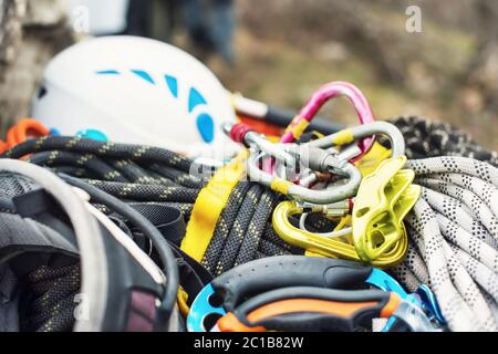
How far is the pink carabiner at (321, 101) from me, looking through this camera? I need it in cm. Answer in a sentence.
The picture puts the pink carabiner at (321, 101) at a depth of 96.6 centimeters.

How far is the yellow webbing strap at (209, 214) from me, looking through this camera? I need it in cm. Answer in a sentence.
The picture puts the yellow webbing strap at (209, 214) at a depth of 83.7 centimeters.

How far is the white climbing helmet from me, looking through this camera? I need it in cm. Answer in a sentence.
The picture puts the white climbing helmet at a depth of 104.1 centimeters.

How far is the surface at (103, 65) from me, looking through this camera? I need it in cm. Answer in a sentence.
The picture puts the surface at (103, 65) at a depth of 105.1 centimeters.

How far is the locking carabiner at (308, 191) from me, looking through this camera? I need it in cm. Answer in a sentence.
The picture puts the locking carabiner at (308, 191) at a depth of 83.1 centimeters.

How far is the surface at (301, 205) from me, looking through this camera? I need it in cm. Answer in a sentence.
The picture puts the surface at (301, 205) at a depth of 84.4 centimeters.

